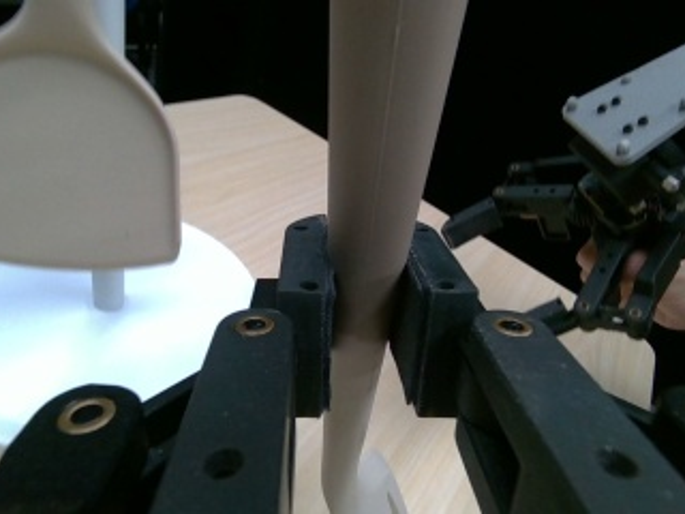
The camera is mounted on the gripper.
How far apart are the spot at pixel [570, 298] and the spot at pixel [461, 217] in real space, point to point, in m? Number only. 0.260
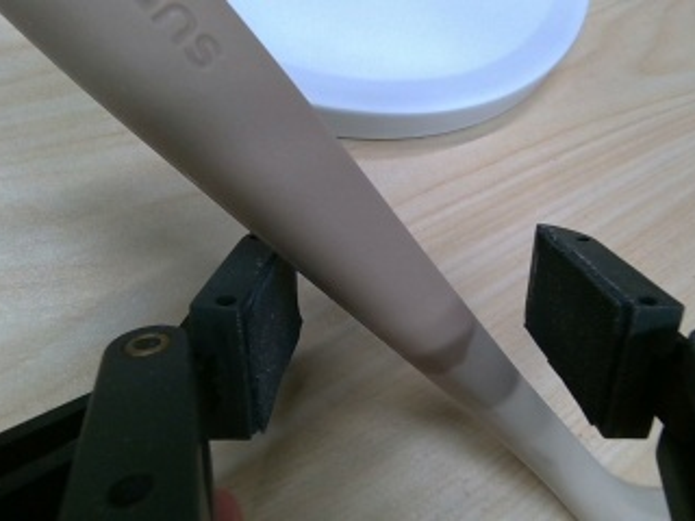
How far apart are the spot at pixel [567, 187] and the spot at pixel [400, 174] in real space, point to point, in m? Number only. 0.060
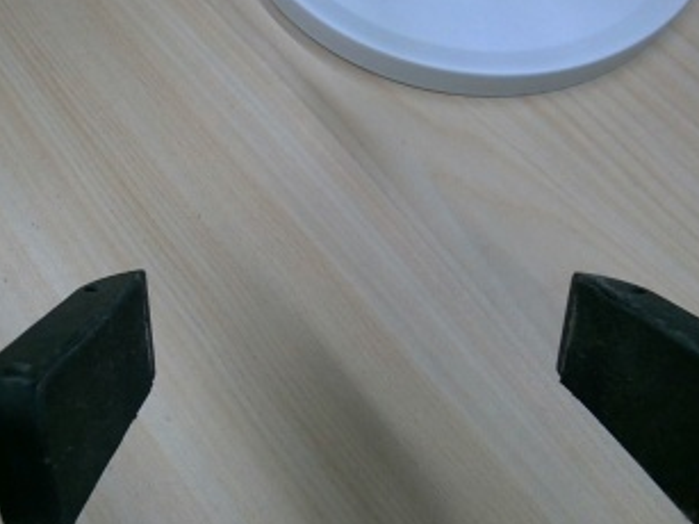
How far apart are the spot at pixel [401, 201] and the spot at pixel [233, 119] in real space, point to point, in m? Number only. 0.072
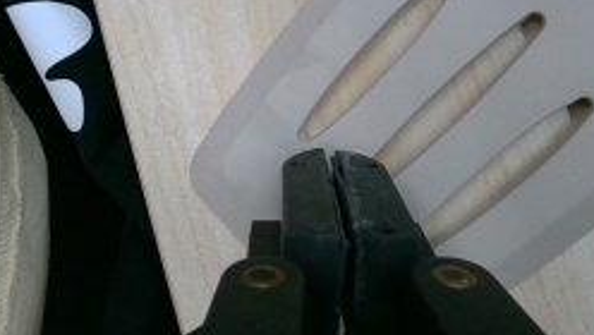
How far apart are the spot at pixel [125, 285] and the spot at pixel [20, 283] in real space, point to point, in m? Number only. 0.027
